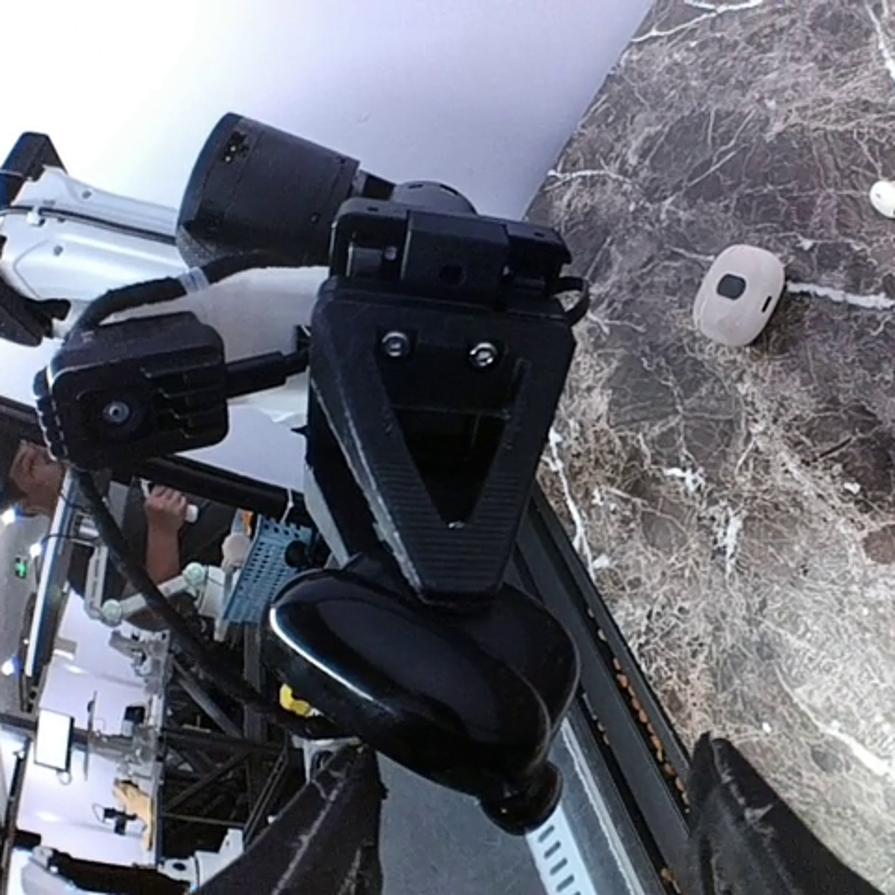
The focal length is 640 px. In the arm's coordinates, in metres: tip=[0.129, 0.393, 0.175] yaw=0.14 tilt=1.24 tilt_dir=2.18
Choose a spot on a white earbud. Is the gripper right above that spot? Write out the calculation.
White earbud: at (888, 194)
Spot straight below the gripper: (534, 773)
Gap right in the picture: about 0.064 m
Gap up in the picture: about 0.219 m
Picture right, in the arm's axes = (cos(yaw), sin(yaw)) = (cos(0.14), sin(0.14)) = (0.990, 0.140)
Picture up, in the arm's axes = (-sin(yaw), cos(yaw)) = (-0.140, 0.990)
Move = gap right * picture right + gap up * picture up = 0.064 * (0.990, 0.140) + 0.219 * (-0.140, 0.990) = (0.033, 0.226) m
New position = tip + move = (0.129, 0.393) + (0.033, 0.226) = (0.162, 0.619) m
Length of the move = sqrt(0.033^2 + 0.226^2) = 0.228 m
Lined up (within 0.02 m)? 0.228 >= 0.02, so no
